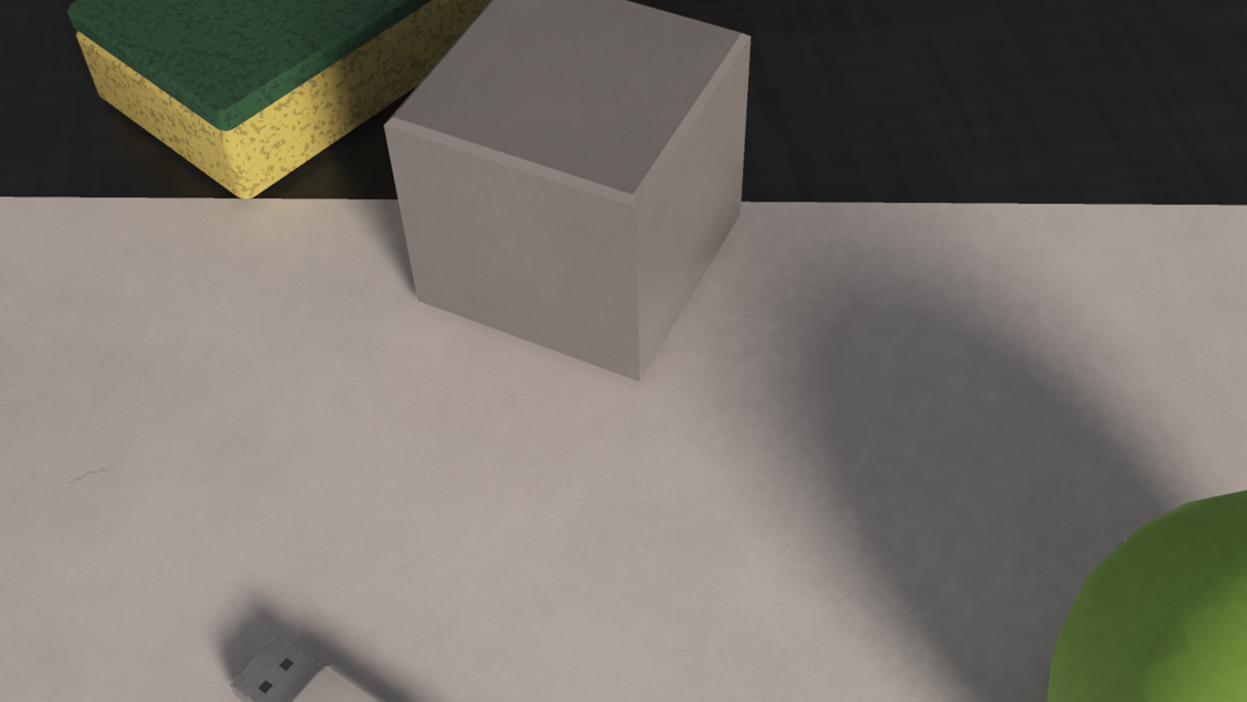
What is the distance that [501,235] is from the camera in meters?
0.290

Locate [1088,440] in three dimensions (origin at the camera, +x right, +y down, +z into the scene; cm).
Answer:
(9.4, 1.8, 29.5)

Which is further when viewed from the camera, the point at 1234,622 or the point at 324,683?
the point at 324,683

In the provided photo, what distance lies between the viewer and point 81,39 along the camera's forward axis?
0.351m

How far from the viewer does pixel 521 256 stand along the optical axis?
0.292m

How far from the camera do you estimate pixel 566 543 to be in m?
0.282

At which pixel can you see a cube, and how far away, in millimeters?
[574, 172], 270 millimeters

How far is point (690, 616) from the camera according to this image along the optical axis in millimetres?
272

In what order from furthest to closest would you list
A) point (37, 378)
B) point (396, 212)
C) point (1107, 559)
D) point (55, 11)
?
point (55, 11) → point (396, 212) → point (37, 378) → point (1107, 559)

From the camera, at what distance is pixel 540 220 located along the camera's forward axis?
0.281m

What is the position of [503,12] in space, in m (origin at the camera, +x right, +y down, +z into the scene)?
(-0.025, -0.069, 0.301)

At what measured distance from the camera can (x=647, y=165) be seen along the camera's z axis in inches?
10.68

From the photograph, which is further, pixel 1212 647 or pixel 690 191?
pixel 690 191

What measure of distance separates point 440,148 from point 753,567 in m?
0.099

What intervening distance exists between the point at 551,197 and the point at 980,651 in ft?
0.376

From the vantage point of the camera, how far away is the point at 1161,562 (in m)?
0.214

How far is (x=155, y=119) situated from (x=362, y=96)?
49 mm

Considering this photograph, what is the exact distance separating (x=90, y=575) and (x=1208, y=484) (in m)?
0.217
